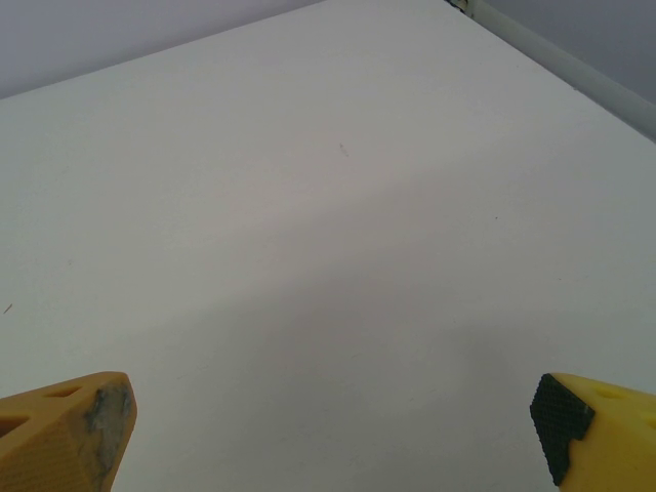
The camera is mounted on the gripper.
camera depth of the surface at (536, 27): 12.8 inches
the surface at (511, 363) / the surface at (565, 464) distance: 2.9 inches
the surface at (565, 464) depth from viewpoint: 3.3 inches
depth reading for the surface at (246, 83): 12.6 inches
farther one between the surface at (274, 156) and the surface at (520, 330): the surface at (274, 156)
the surface at (511, 363) distance to camera: 6.1 inches
